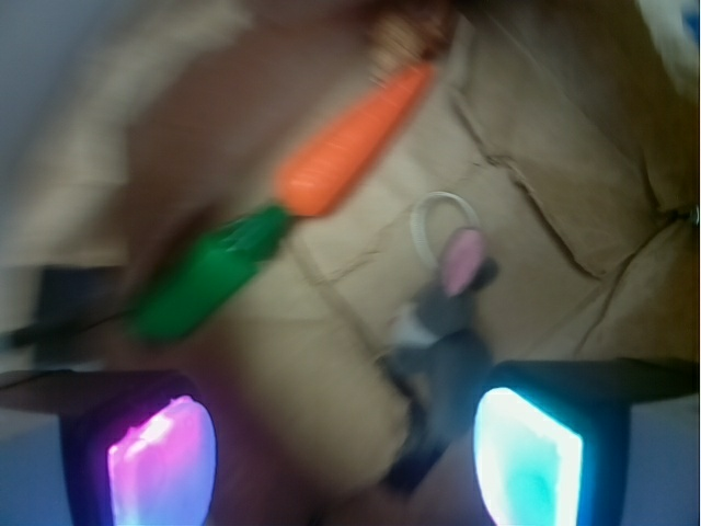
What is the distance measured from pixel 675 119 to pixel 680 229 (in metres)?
0.051

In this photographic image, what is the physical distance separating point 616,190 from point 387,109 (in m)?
0.121

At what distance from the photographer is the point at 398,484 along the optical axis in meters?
0.187

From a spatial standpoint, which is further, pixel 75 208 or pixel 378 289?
pixel 378 289

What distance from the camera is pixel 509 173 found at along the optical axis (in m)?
0.176

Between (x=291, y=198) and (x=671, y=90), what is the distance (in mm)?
177

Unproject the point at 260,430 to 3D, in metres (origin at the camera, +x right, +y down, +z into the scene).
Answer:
(-0.040, 0.089, 0.197)

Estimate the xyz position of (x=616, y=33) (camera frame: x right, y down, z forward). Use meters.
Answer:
(0.130, -0.108, 0.148)

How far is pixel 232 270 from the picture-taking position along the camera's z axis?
0.177 m

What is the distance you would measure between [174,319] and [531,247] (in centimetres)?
18.3

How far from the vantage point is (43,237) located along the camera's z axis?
10.4 cm

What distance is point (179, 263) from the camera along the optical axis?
0.580 ft

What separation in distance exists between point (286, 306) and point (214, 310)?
1.54 inches

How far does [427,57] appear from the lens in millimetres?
172

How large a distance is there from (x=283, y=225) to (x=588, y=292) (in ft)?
0.513

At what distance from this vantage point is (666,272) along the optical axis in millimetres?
159

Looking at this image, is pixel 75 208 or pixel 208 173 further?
pixel 208 173

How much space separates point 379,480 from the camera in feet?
0.617

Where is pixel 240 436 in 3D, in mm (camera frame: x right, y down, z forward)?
(-52, 94, 198)

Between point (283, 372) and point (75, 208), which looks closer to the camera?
point (75, 208)

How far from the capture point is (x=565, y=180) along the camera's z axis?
0.563 ft
